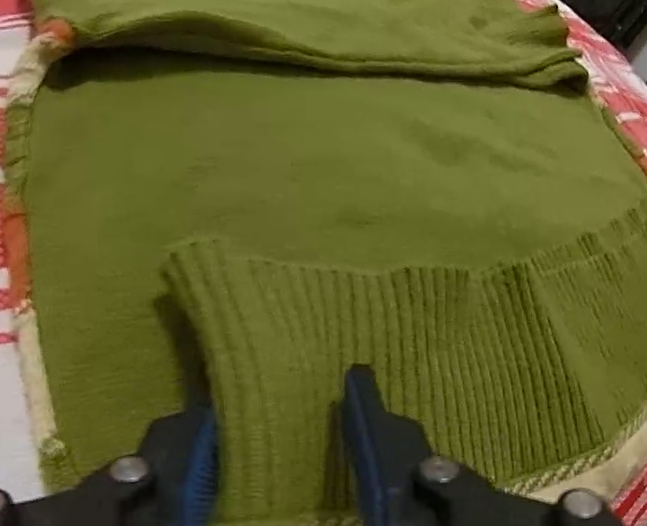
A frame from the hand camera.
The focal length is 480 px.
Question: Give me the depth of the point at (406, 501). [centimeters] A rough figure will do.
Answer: 7 centimeters

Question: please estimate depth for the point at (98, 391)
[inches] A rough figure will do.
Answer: 4 inches

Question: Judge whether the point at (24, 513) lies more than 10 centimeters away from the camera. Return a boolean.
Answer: False

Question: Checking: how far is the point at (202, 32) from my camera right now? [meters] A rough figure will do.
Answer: 0.19 meters

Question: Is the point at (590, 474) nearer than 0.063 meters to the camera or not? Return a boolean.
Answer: False

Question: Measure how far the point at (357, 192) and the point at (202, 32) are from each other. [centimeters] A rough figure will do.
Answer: 10 centimeters

